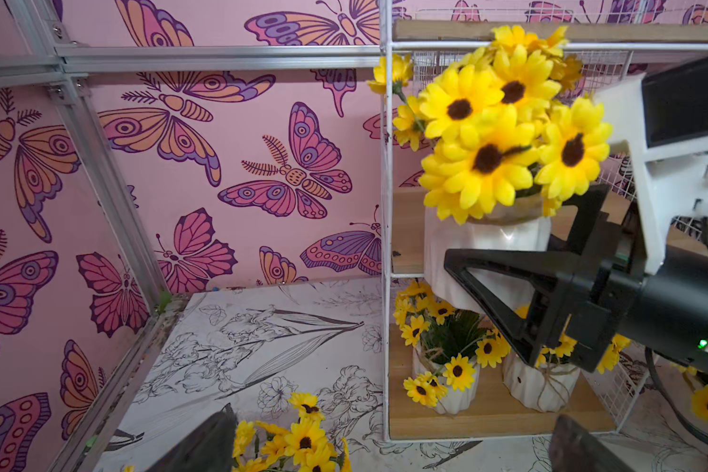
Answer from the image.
Specify the displacement of the fingertips to the sunflower pot at 516,228, resolved along the gripper's left-right, up-down and forward-back axes. No need to be exact. Use a full sentence. My fingers reach the sunflower pot at 516,228 once I move 77 millimetres right, 11 millimetres up and 120 millimetres forward.
